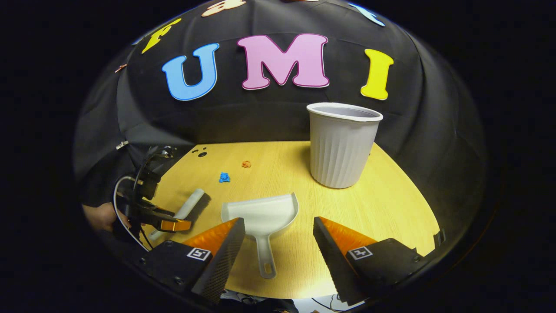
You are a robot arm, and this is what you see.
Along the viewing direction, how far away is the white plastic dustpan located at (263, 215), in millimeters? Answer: 326
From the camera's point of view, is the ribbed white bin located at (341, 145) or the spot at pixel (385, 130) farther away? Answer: spot at pixel (385, 130)
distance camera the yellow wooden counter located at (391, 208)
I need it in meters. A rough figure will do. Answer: 0.27
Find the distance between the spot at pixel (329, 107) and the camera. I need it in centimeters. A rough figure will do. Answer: 38
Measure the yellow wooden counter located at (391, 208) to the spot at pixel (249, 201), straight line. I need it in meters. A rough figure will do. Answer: 0.40
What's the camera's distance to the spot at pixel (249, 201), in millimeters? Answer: 362
